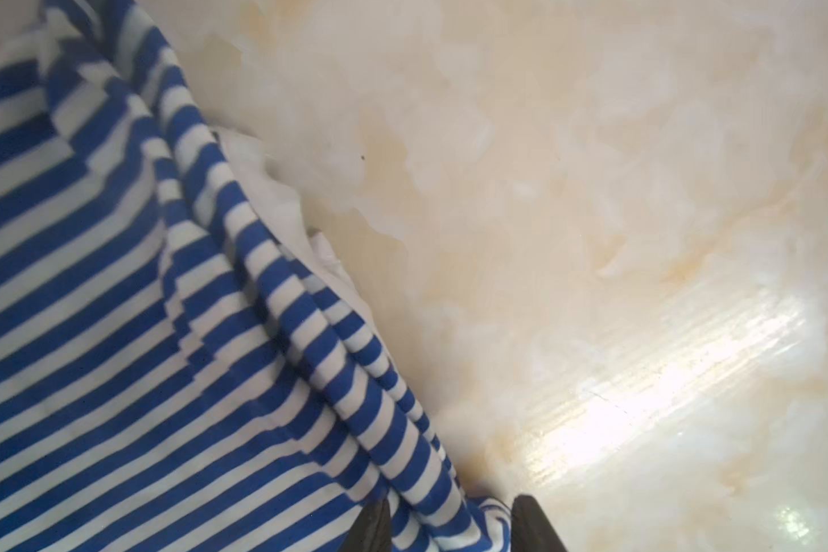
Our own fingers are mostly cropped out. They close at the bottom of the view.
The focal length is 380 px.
Before grasping the striped cloth at (157, 414), does the gripper need to go left? (yes/no) yes
Along the approach axis only, how far from the fingertips to the striped cloth at (157, 414)? Reply in plain English. 1.3 in along the approach axis.
